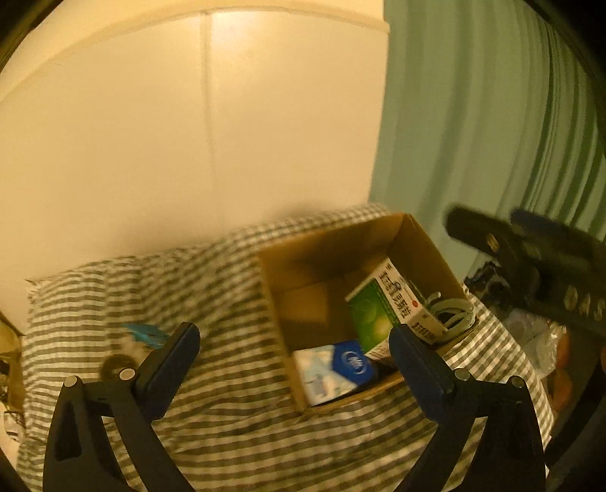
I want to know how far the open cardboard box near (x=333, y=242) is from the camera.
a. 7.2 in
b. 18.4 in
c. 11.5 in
c
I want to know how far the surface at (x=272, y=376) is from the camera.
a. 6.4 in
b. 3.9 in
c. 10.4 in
c
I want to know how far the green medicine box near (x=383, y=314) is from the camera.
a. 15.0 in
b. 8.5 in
b
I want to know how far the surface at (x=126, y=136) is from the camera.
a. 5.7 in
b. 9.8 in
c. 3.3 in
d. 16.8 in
b
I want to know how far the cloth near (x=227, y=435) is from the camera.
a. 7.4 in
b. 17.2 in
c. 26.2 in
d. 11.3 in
a
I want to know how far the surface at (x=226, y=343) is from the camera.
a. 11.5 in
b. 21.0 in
a
